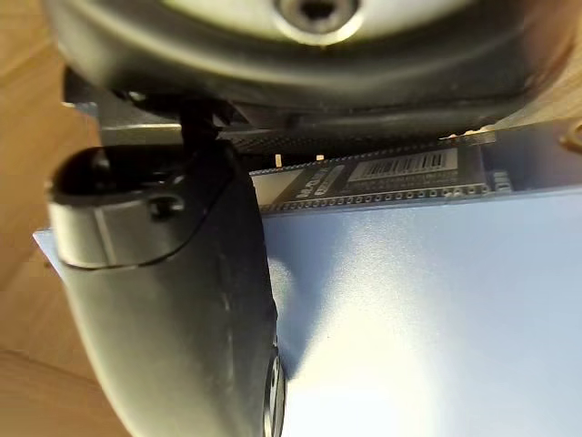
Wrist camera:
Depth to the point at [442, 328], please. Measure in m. 0.079m
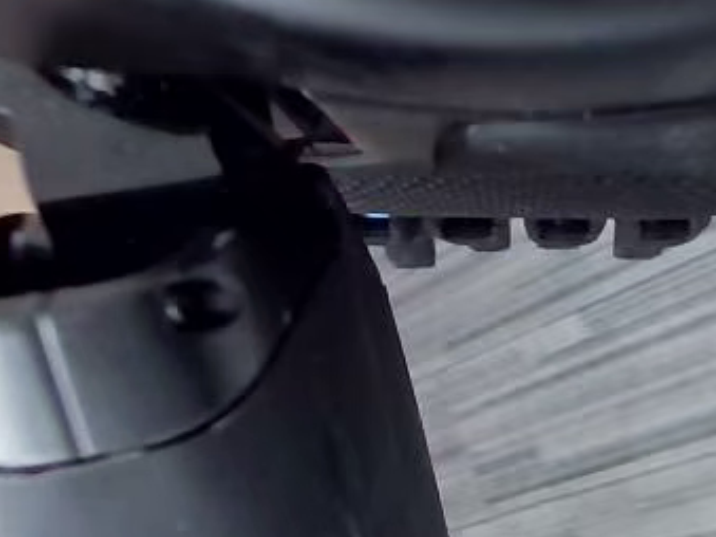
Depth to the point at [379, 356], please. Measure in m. 0.063m
